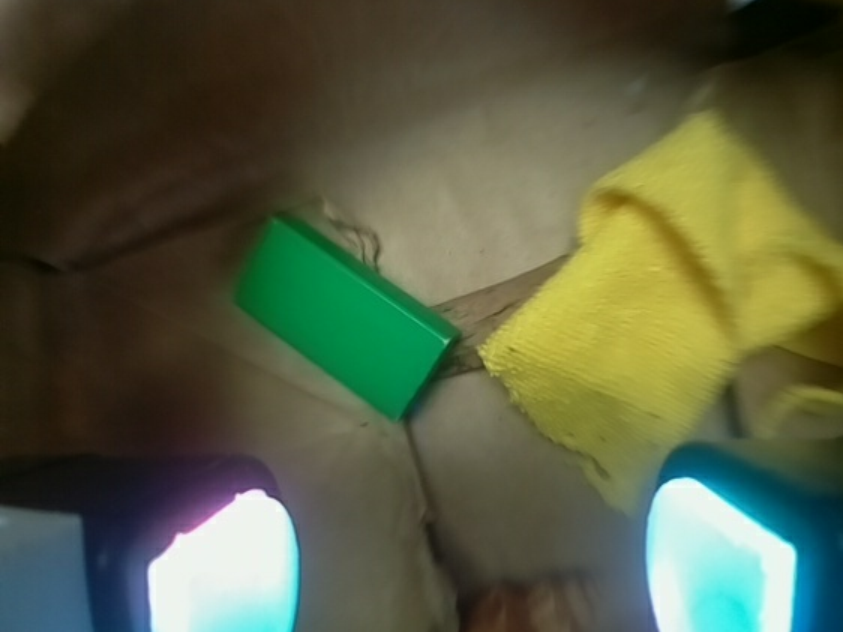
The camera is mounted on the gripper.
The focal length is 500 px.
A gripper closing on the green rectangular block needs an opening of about 3.1cm.
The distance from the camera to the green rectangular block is 13.9cm.
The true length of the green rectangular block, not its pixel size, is 6.2cm.
